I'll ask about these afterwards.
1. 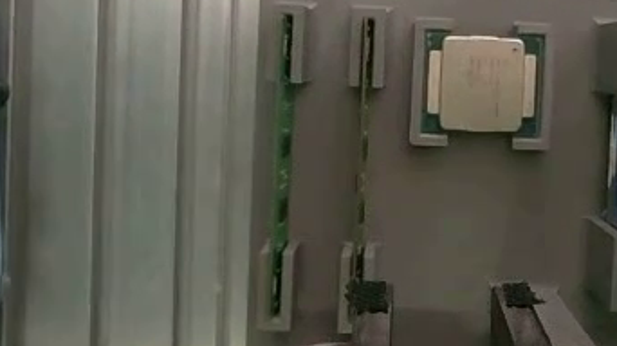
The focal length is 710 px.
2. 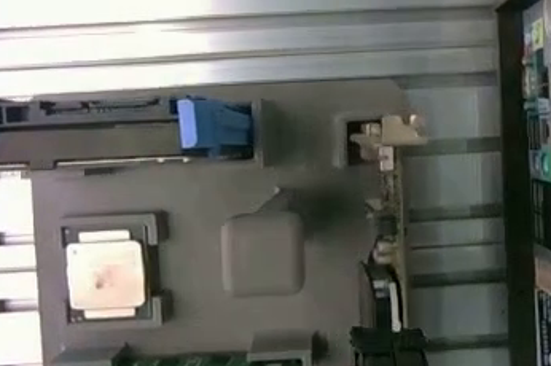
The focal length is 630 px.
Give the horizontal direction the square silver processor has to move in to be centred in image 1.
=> left
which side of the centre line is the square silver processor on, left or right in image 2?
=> left
